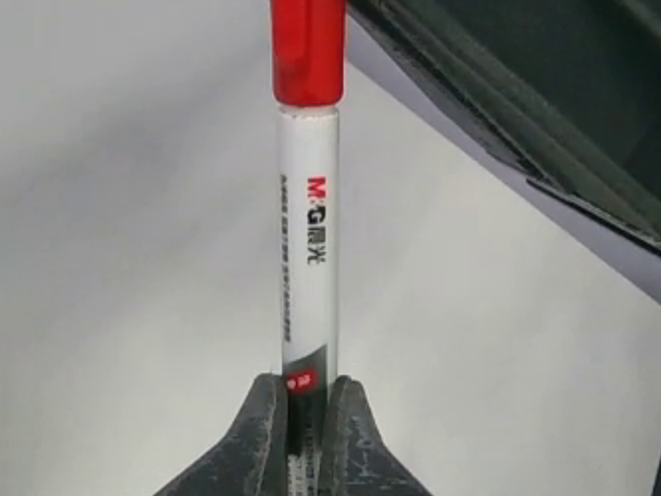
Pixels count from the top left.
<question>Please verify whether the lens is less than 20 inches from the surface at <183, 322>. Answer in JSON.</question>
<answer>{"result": true}</answer>
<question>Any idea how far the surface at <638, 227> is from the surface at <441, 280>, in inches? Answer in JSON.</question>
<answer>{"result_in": 15.8}</answer>
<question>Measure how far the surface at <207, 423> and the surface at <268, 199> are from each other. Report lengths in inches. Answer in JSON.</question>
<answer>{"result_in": 6.9}</answer>
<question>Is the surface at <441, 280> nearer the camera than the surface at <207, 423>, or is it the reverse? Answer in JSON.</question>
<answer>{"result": "surface at <207, 423>"}</answer>
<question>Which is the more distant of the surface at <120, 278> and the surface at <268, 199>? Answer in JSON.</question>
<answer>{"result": "surface at <268, 199>"}</answer>
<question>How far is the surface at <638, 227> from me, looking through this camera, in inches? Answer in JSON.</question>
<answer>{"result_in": 5.4}</answer>
